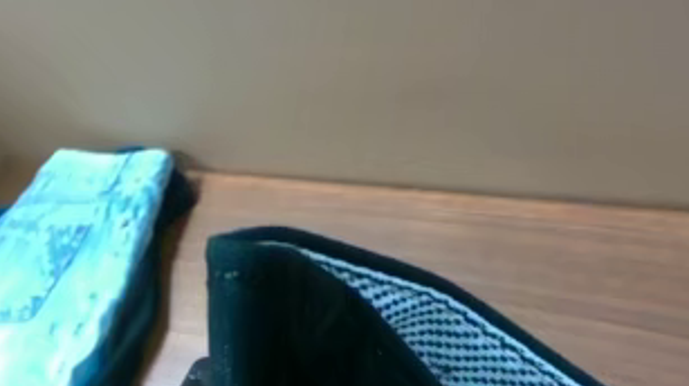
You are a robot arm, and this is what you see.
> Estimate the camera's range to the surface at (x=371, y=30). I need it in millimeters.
Depth: 495 mm.
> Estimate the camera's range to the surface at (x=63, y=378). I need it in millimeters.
Depth: 608 mm.
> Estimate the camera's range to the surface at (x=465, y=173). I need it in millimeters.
Depth: 598 mm.
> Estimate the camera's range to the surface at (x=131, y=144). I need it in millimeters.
Depth: 794 mm.
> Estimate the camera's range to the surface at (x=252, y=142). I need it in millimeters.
Depth: 685 mm.
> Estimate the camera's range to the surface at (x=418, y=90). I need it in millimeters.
Depth: 530 mm.
